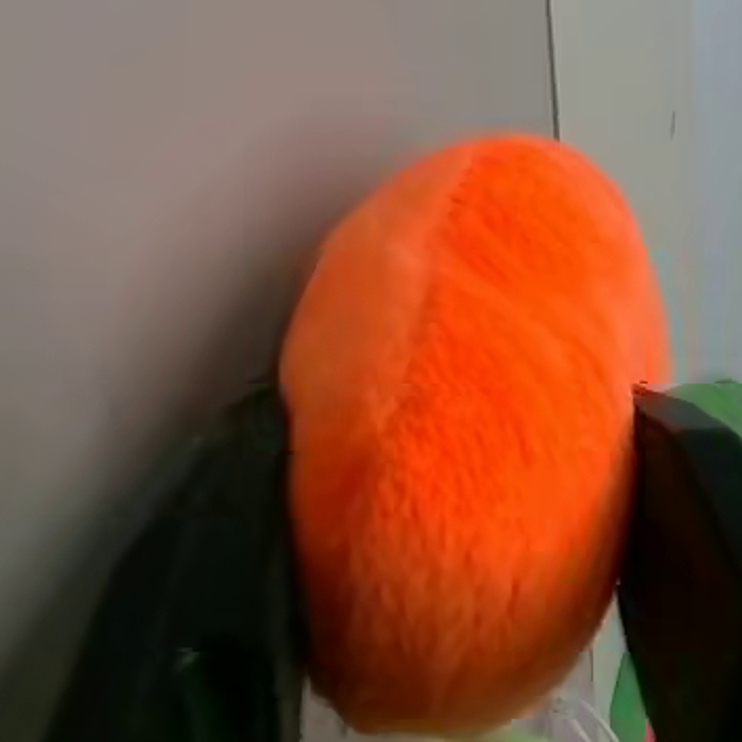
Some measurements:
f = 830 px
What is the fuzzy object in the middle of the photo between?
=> Two dark gripper fingers
2 in: is the thing at <462, 437> wider than that? Yes or no?
=> No
Estimate how far from the lens the thing at <462, 437> is. A rough figure will do.
=> About 3 in
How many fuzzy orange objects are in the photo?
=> One
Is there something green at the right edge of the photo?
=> Yes, there is
